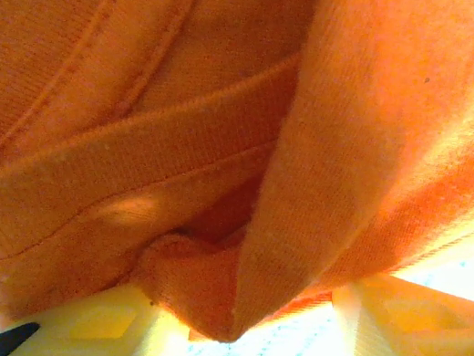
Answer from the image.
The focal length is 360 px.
The gripper-frame vertical offset from the gripper line to the orange cloth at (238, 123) comes out to 50 mm up.
The image puts the orange cloth at a depth of 61 mm.
The arm's lateral step to align the jaws with the orange cloth is 5 mm to the left.
